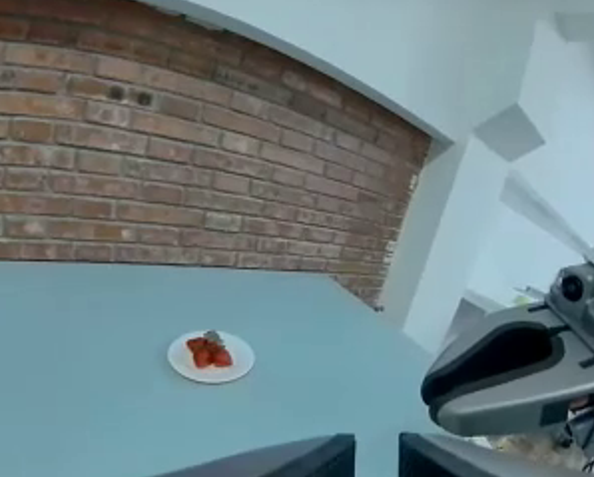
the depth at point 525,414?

0.092 m.

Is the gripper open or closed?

The gripper looks open, with a gap between its two finger tips at the bottom edge.

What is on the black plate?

The plate is actually white, and it holds some red pieces and a small grey item.

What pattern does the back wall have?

It has rows of reddish-brown bricks separated by lighter mortar lines.

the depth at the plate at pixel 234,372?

0.492 m.

